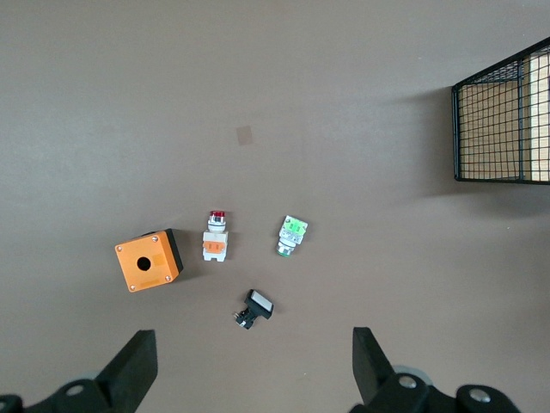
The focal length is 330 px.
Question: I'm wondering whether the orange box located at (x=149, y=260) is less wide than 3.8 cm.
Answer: no

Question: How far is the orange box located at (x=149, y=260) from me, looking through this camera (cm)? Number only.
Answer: 51.9

